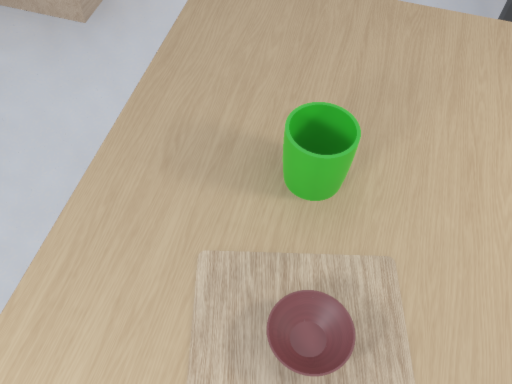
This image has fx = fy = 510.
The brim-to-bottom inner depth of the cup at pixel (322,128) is 0.09m.
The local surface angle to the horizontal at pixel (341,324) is 45°.
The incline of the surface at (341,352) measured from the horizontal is 46°.
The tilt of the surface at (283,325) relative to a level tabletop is 42°.
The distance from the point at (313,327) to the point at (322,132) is 0.26m.
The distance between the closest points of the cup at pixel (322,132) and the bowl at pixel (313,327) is 0.14m.
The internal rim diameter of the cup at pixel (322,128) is 0.08m.
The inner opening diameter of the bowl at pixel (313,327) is 0.09m.
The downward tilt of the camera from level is 54°.
